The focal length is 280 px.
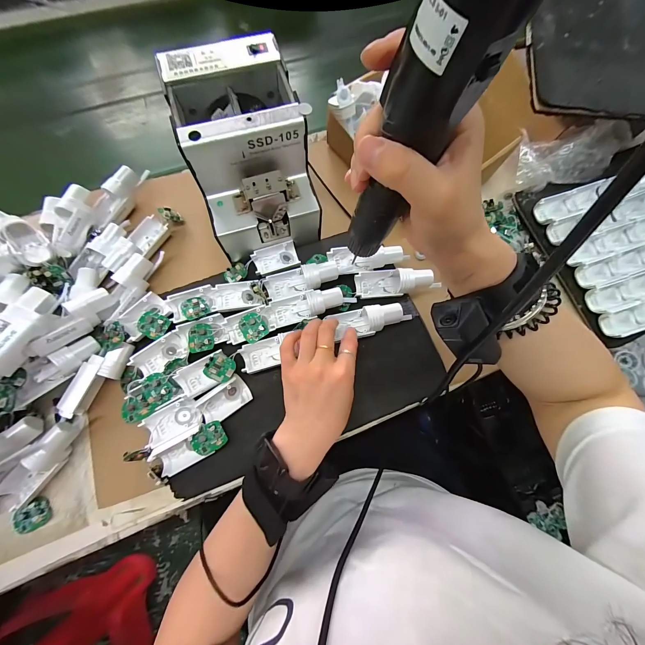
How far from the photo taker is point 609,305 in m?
0.366

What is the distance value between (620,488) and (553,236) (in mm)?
330

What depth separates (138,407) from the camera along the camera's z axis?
1.011 ft

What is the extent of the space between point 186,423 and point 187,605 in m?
0.163

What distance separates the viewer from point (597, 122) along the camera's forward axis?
1.252 ft

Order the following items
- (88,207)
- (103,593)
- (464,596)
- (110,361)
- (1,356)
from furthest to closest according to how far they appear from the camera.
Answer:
(103,593) → (88,207) → (110,361) → (1,356) → (464,596)

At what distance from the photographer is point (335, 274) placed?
1.130 ft

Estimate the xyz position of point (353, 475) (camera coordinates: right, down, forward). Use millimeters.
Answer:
(46, 231, 422)

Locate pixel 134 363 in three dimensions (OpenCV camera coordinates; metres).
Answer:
(-0.217, 0.047, 0.323)

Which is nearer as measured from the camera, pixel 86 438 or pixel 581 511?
pixel 581 511

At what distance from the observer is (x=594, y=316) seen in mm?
369

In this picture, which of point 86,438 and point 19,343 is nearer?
point 19,343

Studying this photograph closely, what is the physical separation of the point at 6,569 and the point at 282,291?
41.5cm

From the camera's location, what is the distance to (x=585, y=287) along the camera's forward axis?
0.371 m

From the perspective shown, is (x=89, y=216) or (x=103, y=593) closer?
(x=89, y=216)

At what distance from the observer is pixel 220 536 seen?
264 millimetres

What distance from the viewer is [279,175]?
1.012 ft

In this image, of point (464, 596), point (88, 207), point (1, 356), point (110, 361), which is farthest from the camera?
point (88, 207)

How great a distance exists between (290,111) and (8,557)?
21.34 inches

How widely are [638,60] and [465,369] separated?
455 millimetres

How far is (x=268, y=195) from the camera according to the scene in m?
0.302

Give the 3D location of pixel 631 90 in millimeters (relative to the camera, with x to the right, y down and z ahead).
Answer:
(392, -294, 354)

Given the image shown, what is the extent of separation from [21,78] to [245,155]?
881 millimetres
